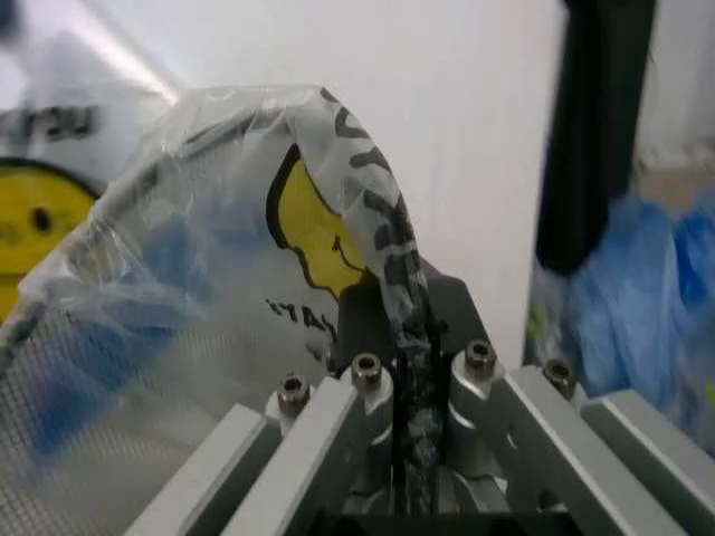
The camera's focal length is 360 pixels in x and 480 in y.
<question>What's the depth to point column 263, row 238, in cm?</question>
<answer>Depth: 13.7 cm.</answer>
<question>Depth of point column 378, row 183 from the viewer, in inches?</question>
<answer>Estimated at 4.1 in.</answer>
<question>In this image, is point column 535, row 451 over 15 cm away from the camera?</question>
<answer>no</answer>
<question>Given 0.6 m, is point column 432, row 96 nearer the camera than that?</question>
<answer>yes</answer>
